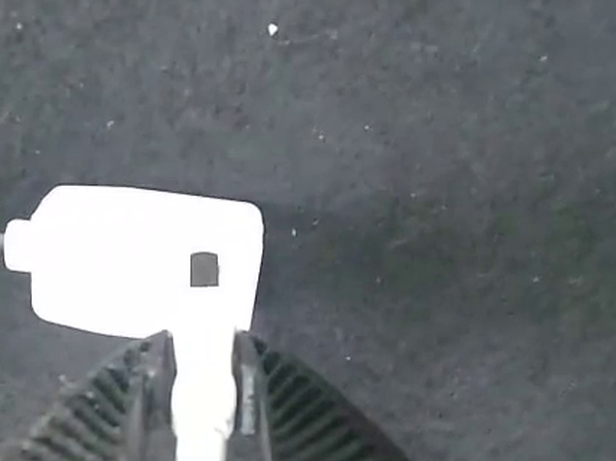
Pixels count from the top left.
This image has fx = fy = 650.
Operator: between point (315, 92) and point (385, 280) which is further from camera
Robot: Point (385, 280)
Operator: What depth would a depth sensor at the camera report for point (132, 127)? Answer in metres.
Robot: 0.138 m
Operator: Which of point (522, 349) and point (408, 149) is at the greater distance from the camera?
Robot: Point (522, 349)
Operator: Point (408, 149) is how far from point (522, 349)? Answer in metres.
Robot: 0.062 m
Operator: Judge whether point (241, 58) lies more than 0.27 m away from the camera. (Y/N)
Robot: N
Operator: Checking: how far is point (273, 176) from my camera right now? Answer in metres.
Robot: 0.145 m
